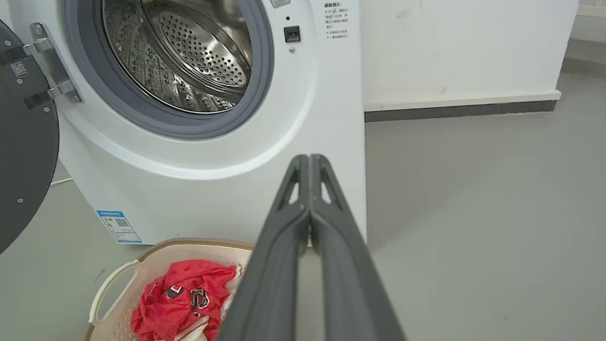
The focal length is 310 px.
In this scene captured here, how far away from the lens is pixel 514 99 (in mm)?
1019

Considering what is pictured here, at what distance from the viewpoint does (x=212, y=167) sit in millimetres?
604

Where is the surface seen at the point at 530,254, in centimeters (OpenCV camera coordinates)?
(47.3, 17.3, 64.8)

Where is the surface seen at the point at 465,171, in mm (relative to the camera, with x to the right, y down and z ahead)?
(453, 2, 870)

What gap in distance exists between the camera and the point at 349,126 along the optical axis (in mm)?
497

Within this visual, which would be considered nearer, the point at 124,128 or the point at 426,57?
the point at 124,128

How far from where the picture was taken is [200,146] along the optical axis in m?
0.580

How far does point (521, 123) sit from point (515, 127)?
0.036 meters

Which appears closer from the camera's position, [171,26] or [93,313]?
[93,313]

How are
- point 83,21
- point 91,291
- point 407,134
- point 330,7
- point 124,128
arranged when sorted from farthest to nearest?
point 407,134 → point 91,291 → point 124,128 → point 83,21 → point 330,7

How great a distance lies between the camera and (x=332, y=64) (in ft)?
1.433

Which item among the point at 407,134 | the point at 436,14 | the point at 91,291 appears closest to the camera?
the point at 91,291

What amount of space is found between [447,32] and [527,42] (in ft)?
0.824

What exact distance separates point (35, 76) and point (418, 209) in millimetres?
822

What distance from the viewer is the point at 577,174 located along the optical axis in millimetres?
795

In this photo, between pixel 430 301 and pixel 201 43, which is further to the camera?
pixel 201 43

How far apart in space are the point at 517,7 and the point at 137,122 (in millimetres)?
1059

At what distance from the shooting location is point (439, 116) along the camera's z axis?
110.0 cm

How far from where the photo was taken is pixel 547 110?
104.3cm

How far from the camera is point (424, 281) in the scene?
0.639 m

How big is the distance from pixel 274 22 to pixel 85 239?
0.818 meters

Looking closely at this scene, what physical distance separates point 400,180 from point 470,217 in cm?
20.4

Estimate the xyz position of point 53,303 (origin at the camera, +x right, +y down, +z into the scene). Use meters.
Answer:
(-0.565, 0.302, 0.708)
